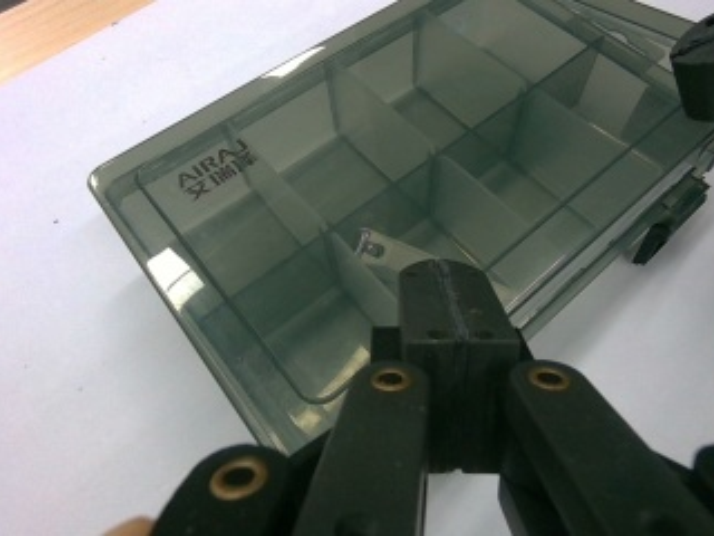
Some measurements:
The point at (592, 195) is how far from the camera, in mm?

155 millimetres.

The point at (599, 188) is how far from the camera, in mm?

156 millimetres.

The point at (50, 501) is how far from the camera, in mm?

170 millimetres.

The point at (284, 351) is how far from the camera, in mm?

184 millimetres.

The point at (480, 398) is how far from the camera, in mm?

77 millimetres.

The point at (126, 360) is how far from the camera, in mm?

191 millimetres.

